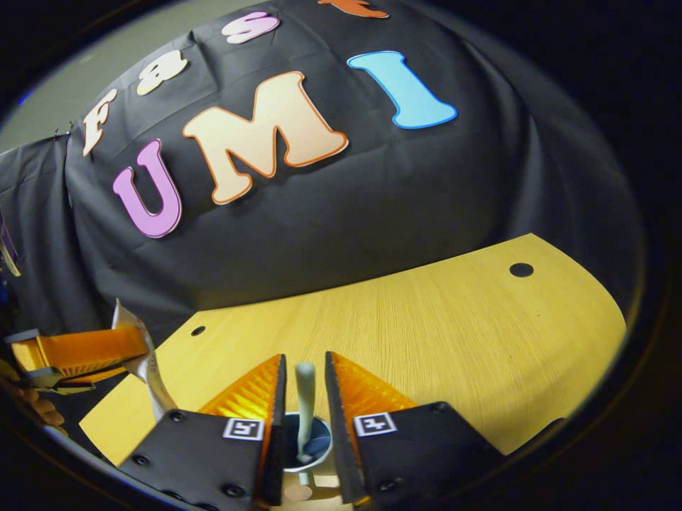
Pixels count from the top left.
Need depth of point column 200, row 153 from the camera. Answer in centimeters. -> 44.4 cm
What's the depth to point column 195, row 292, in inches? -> 23.9 in
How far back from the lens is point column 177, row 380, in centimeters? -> 32.0 cm
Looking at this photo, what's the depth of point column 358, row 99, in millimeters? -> 404 mm
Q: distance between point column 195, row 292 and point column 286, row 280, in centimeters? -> 31.9 cm
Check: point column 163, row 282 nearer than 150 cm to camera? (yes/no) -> yes
